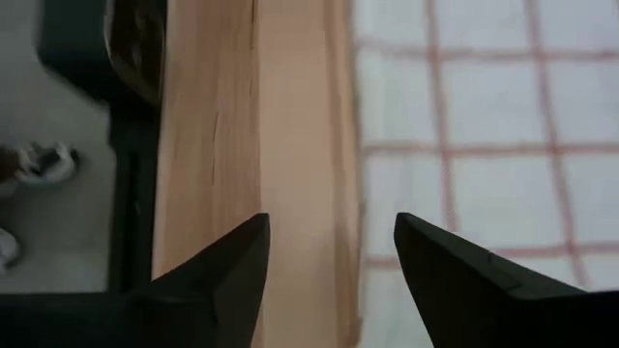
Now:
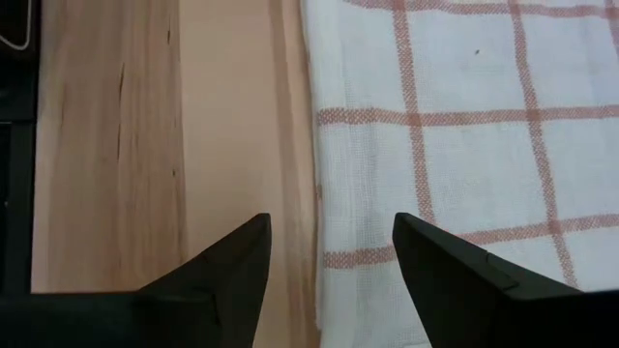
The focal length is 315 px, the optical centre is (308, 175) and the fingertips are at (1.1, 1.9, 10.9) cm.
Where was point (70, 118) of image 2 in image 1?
[180, 153]
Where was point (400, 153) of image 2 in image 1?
[432, 179]
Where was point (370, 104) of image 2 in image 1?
[408, 139]
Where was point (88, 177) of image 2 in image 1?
[191, 195]
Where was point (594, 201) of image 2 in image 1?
[613, 228]
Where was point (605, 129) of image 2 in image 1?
out of view
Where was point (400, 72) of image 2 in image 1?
[434, 112]
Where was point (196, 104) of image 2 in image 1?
[271, 140]
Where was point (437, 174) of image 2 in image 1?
[464, 199]
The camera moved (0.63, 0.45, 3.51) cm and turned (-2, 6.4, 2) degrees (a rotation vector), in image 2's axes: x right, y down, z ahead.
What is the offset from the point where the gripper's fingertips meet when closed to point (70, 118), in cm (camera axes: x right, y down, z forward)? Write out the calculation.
Same point in image 1: (180, 153)
Lens distortion: small
Without the rotation = (180, 153) rotated by (2, -6.4, -2) degrees = (135, 146)
Disparity in x = 135 - 70 = 65 px
Pixels from centre = 135 - 308 = -173 px
Depth = (focal length · move right - pixels from centre · move ahead) / disparity = (315 · 0.63 - (-173) · 3.51) / 65 = (198.45 - (-607.23)) / 65 = 805.68 / 65 = 12.4 cm
Right of the camera = (x - centre x) · depth / focal length = (70 - 308) · 12.4 / 315 = -9.4 cm
Down from the camera = (y - centre y) · depth / focal length = (118 - 175) · 12.4 / 315 = -2.2 cm
From the fingertips = (right, down, depth) - fingertips = (-9.4, -2.2, 12.4) - (1.1, 1.9, 10.9) = (-10.5, -4.1, 1.5) cm
If I closed now, would that point be between the fingertips? no
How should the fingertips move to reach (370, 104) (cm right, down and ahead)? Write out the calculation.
Same point in image 1: (408, 139)
Lens distortion: small
Without the rotation = (408, 139) rotated by (2, -6.4, -2) degrees = (369, 126)
Disparity in y = 126 - 104 = 22 px
Pixels from centre = 126 - 175 = -49 px
Depth = (focal length · move down - pixels from centre · move ahead) / disparity = (315 · 0.45 - (-49) · 3.51) / 22 = (141.75 - (-171.99)) / 22 = 313.74 / 22 = 14.3 cm
Right of the camera = (x - centre x) · depth / focal length = (370 - 308) · 14.3 / 315 = 2.8 cm
Down from the camera = (y - centre y) · depth / focal length = (104 - 175) · 14.3 / 315 = -3.2 cm
From the fingertips = (right, down, depth) - fingertips = (2.8, -3.2, 14.3) - (1.1, 1.9, 10.9) = (1.7, -5.1, 3.4) cm
If I closed now, would that point be between the fingertips? no
